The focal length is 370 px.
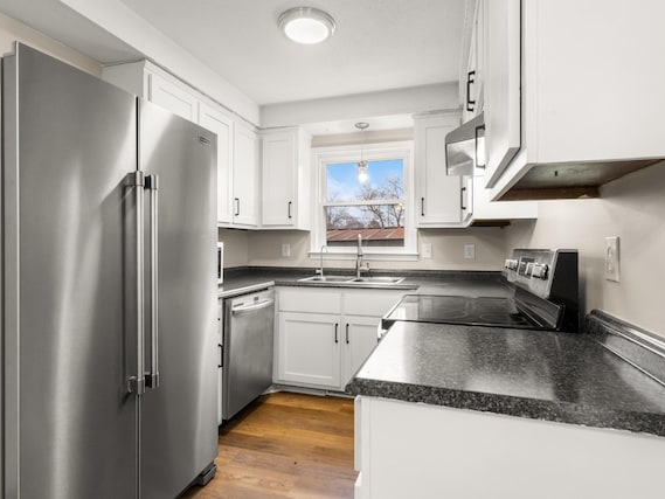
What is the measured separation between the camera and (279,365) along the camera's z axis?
115 inches

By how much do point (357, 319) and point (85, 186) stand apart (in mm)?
1978

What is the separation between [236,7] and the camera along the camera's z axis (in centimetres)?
192

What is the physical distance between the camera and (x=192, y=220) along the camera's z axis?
1.69m

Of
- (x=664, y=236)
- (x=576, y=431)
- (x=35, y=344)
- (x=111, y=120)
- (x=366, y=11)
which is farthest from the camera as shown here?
(x=366, y=11)

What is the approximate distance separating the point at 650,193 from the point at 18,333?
162 cm

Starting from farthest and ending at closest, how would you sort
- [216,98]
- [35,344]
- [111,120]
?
[216,98]
[111,120]
[35,344]

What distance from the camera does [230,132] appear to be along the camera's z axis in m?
2.90

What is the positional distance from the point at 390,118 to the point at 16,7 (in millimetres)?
2346

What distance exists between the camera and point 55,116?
3.55ft

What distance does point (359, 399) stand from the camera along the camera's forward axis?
78cm

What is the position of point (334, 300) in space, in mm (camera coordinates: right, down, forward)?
(20, 393, 2801)

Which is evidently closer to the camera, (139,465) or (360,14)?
(139,465)

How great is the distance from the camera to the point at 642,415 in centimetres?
58

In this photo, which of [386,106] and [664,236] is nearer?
[664,236]

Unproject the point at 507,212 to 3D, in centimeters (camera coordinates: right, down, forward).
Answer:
(91, -19, 188)

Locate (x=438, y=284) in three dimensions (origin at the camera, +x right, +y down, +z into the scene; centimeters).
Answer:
(78, 26, 267)

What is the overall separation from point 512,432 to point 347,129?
3.07 metres

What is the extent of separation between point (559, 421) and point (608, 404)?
8 centimetres

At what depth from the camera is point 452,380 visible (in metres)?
0.72

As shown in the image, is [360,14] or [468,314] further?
[360,14]

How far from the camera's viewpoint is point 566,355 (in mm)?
893

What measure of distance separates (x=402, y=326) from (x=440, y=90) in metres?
2.29
